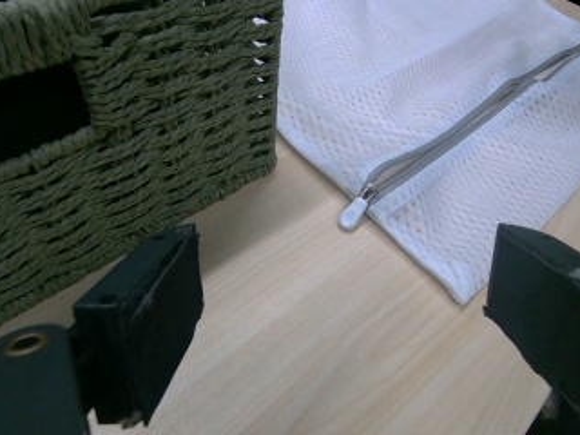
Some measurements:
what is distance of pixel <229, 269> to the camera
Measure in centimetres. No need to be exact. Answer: 20
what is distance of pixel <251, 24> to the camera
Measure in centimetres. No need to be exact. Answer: 16
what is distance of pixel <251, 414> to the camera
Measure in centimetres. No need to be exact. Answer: 16
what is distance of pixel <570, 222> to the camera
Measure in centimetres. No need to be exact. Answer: 24
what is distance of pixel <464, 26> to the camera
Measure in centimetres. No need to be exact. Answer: 38
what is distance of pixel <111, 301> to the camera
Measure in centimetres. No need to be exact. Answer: 7
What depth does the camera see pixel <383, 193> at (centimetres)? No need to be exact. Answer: 23
